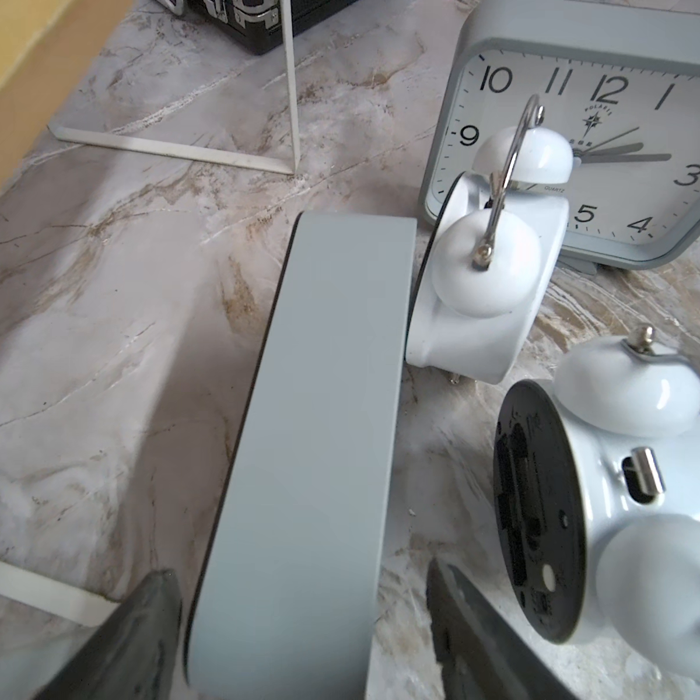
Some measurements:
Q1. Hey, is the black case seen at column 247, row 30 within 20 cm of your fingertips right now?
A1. Nope.

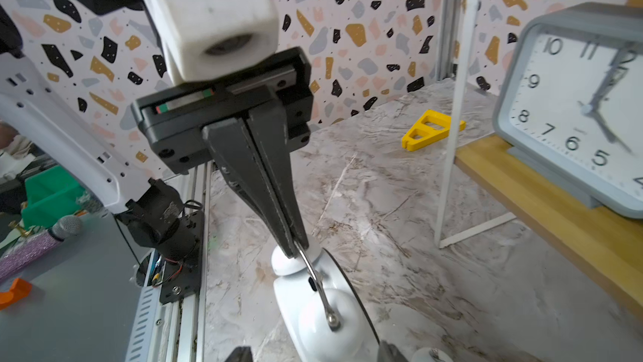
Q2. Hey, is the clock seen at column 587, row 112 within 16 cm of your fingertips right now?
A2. Nope.

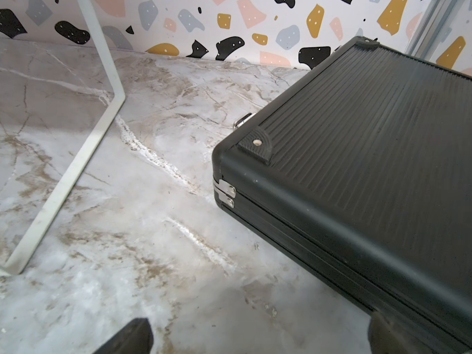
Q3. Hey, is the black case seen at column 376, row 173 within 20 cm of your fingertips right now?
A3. Yep.

